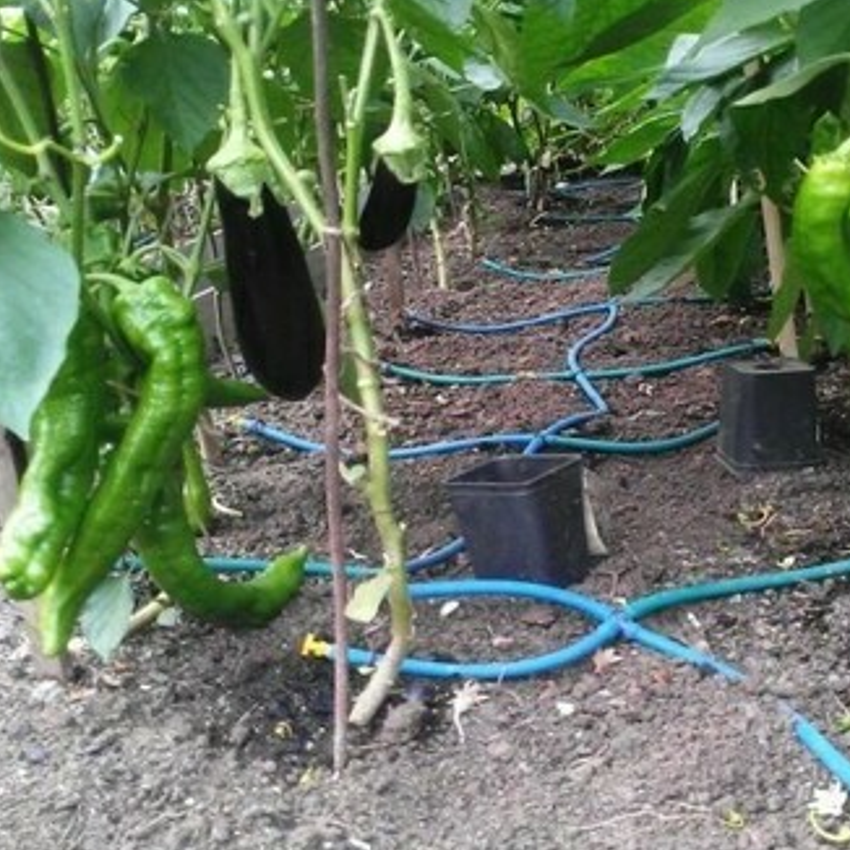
the green pepper seen at column 136, row 449 size along longest axis ... 0.2 m
the plastic flower pot seen at column 522, row 517 width (real) ... 0.1 m
the plastic flower pot seen at column 522, row 517 observed depth ... 1.3 m
the dark eggplant fruit seen at column 272, row 295 depth (from camera) ... 1.4 m
estimated depth of the green pepper seen at column 136, row 449 ... 1.1 m
